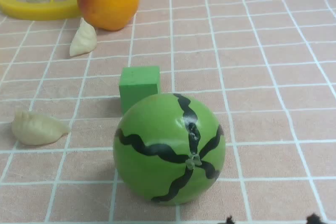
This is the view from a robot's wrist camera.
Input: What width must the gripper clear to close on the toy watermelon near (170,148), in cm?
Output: That'd be about 7.3 cm.
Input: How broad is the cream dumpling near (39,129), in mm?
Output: About 29 mm across.
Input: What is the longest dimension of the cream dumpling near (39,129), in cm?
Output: It's about 4.9 cm long.
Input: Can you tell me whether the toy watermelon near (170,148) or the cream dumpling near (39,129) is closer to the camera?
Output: The toy watermelon is closest.
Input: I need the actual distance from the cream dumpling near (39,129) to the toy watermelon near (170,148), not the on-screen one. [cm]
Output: roughly 15.3 cm
